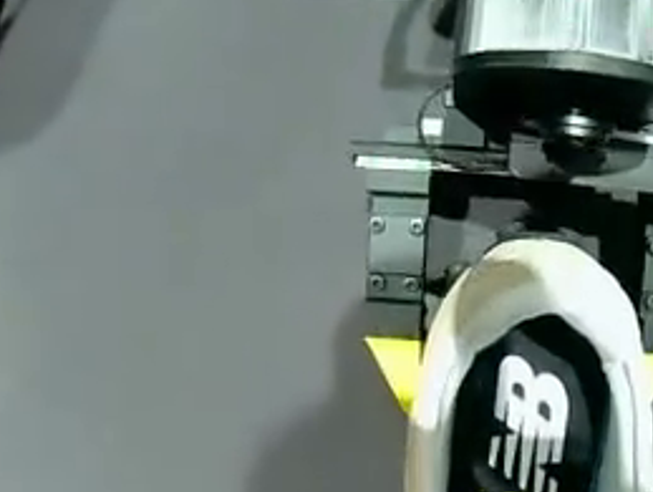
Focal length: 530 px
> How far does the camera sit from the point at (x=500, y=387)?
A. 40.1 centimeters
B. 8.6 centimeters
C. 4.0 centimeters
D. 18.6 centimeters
D
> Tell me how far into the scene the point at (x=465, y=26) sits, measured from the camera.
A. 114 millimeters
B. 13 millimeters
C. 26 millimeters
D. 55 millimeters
A
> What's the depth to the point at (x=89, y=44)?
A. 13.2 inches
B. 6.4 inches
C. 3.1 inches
A
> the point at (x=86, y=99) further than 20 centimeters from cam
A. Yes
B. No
A
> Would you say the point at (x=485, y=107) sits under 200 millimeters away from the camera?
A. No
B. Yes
B
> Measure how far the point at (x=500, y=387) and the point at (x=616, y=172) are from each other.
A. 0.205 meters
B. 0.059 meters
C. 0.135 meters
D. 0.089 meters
D
